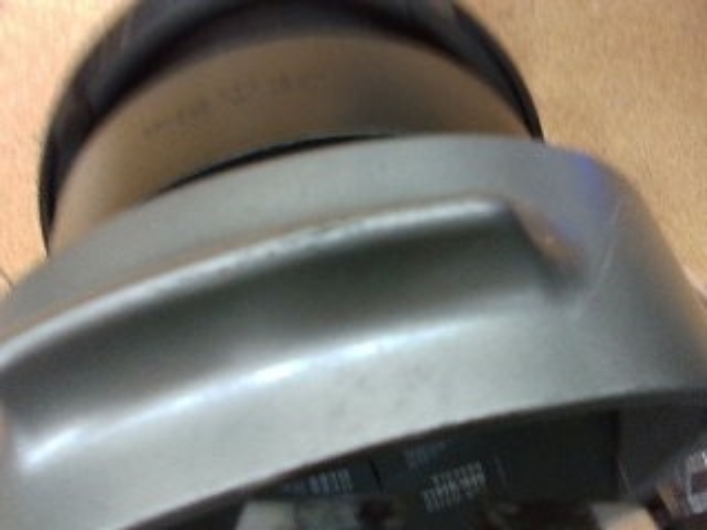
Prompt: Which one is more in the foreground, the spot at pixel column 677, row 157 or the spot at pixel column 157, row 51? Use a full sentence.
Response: Comparing how far the spot at pixel column 677, row 157 and the spot at pixel column 157, row 51 are from the camera, the nearer is the spot at pixel column 157, row 51.

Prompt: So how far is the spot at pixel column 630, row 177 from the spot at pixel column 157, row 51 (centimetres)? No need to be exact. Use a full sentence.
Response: The segment joining the spot at pixel column 630, row 177 and the spot at pixel column 157, row 51 has a length of 41 centimeters.

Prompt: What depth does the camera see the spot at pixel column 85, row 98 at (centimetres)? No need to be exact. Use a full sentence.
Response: Looking through the camera, the spot at pixel column 85, row 98 is about 14 centimeters away.

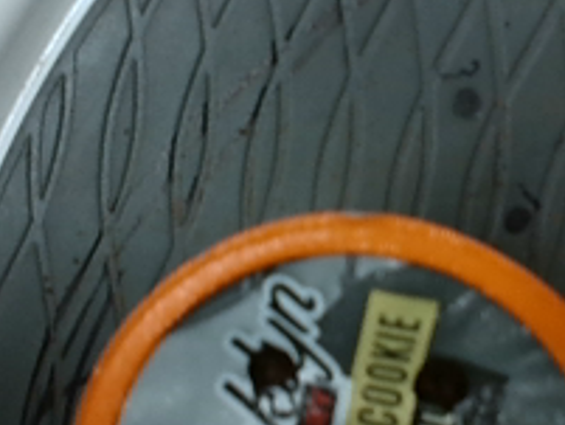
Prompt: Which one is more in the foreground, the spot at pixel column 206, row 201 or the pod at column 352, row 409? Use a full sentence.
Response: Comparing how far the spot at pixel column 206, row 201 and the pod at column 352, row 409 are from the camera, the nearer is the pod at column 352, row 409.

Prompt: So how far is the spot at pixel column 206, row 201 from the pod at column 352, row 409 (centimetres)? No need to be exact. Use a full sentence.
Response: The segment joining the spot at pixel column 206, row 201 and the pod at column 352, row 409 has a length of 5 centimeters.

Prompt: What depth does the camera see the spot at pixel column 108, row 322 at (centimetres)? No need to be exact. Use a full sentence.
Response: Looking through the camera, the spot at pixel column 108, row 322 is about 12 centimeters away.

